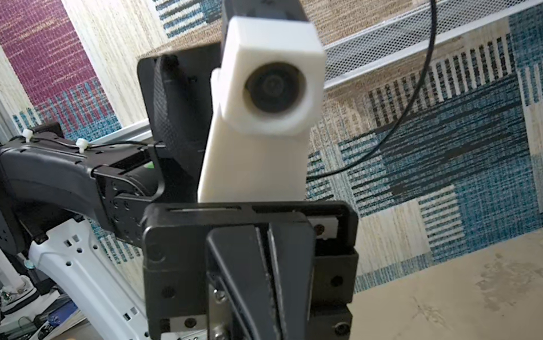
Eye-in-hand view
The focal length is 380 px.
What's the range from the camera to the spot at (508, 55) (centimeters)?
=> 66 centimeters
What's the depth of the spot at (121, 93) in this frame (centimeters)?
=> 71 centimeters
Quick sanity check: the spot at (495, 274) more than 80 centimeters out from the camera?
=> No
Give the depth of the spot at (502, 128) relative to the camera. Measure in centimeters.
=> 68 centimeters
